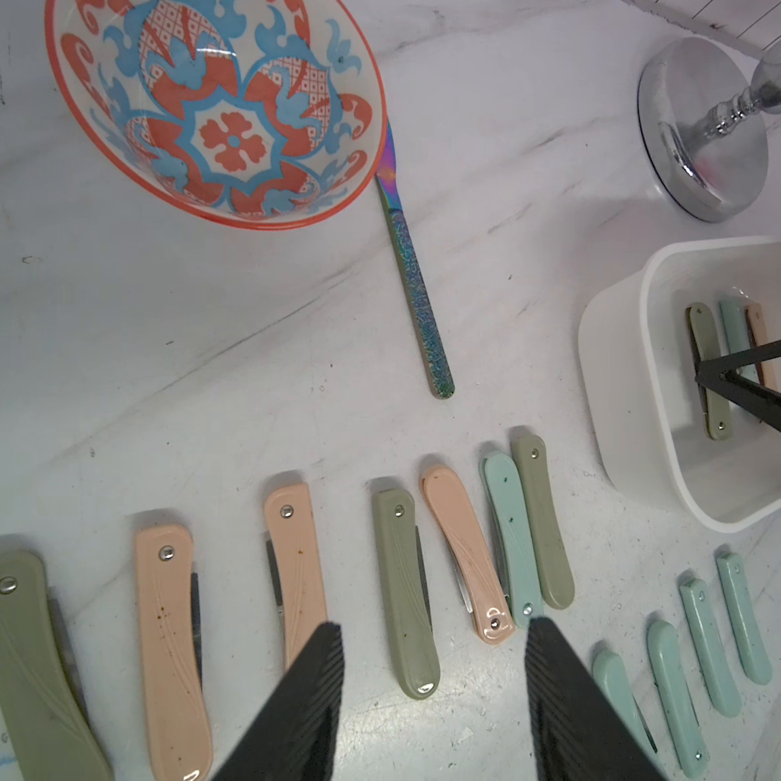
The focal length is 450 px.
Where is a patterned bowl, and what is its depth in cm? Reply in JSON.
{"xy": [221, 88], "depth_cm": 21.4}
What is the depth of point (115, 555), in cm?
18.4
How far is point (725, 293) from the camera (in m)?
0.39
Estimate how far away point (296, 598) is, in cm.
20.3
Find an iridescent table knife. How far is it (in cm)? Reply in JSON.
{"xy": [415, 289], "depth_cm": 25.5}
